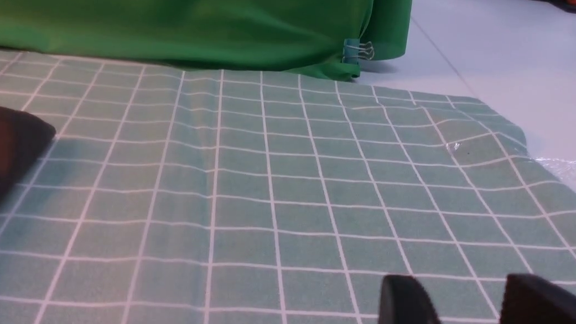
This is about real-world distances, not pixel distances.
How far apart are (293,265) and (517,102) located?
474mm

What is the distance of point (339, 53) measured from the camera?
0.674 m

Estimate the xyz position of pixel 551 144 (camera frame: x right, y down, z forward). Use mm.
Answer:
(309, -21, 598)

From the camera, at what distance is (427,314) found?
0.093m

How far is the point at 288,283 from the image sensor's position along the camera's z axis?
35.3 centimetres

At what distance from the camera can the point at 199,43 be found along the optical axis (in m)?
0.653

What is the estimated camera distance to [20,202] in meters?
0.384

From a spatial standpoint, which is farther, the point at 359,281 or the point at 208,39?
the point at 208,39

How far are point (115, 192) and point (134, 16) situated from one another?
12.27 inches

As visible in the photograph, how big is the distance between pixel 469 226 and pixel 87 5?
514 millimetres

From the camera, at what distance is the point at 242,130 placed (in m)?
0.532

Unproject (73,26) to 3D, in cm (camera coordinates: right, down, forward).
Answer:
(-27.0, -17.1, 63.9)

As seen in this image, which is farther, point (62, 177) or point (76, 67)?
point (76, 67)

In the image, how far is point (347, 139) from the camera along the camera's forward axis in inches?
21.56

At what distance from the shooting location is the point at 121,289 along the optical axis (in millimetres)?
325

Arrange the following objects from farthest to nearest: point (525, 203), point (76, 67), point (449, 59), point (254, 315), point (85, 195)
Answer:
1. point (449, 59)
2. point (76, 67)
3. point (525, 203)
4. point (85, 195)
5. point (254, 315)

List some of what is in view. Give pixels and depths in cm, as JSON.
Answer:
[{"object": "tablecloth", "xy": [498, 137], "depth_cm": 57.8}, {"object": "white tabletop", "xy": [526, 54], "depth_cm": 88.7}]

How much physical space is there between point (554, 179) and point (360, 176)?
202mm
